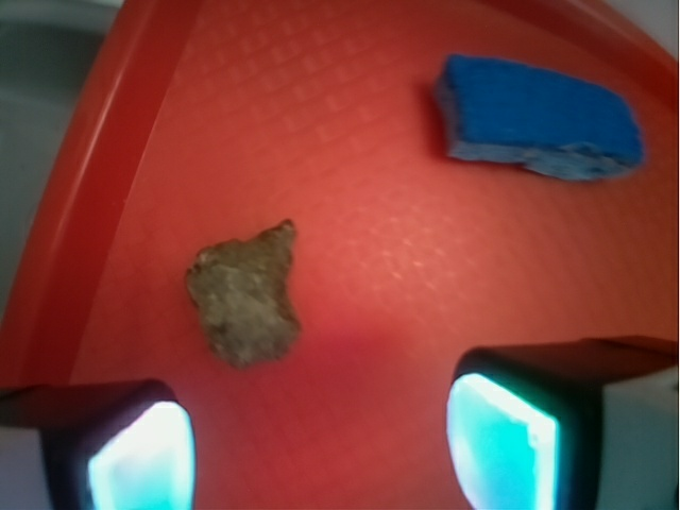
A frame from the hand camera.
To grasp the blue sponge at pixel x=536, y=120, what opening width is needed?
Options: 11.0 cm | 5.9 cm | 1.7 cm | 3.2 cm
3.2 cm
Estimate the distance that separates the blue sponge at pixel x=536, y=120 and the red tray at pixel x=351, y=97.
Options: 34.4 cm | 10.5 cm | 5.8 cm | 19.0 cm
5.8 cm
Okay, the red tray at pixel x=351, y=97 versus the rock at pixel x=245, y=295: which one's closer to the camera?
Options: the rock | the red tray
the rock
